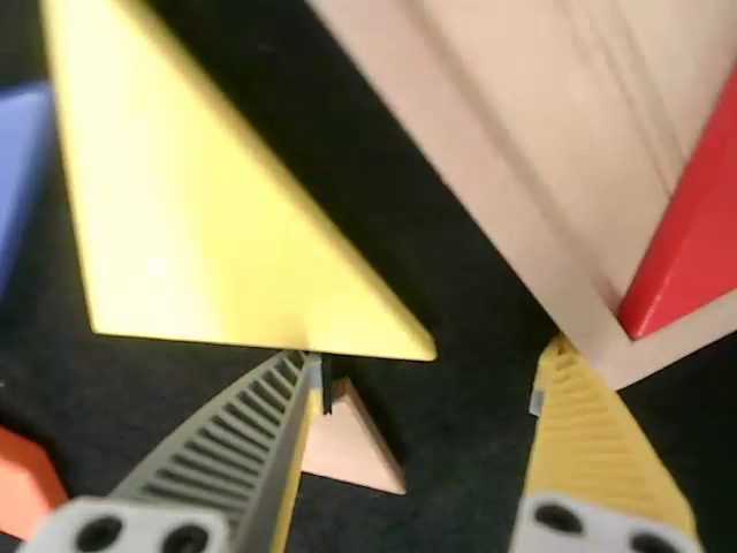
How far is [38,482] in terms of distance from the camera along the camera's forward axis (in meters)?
0.130

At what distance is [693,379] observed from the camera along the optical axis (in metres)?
0.130

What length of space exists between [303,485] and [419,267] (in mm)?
72

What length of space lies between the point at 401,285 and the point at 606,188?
46 millimetres

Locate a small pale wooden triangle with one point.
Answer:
(351,442)

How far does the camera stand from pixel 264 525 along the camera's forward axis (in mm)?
81

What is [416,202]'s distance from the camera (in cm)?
10.6

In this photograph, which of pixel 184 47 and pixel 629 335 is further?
pixel 629 335

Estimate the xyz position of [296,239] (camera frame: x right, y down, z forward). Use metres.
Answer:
(-0.014, -0.008, 0.101)

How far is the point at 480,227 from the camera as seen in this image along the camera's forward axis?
0.357ft

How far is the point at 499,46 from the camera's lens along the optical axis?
92 mm

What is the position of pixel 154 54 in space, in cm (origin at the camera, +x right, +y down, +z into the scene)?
(-3.4, -3.6, 8.4)

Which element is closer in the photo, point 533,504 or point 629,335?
point 533,504

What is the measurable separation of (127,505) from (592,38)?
0.349 feet

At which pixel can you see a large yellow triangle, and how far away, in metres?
[197, 218], 0.098 metres

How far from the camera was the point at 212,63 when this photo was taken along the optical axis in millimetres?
92

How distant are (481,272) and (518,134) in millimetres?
30

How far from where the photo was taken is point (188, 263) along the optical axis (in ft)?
0.337
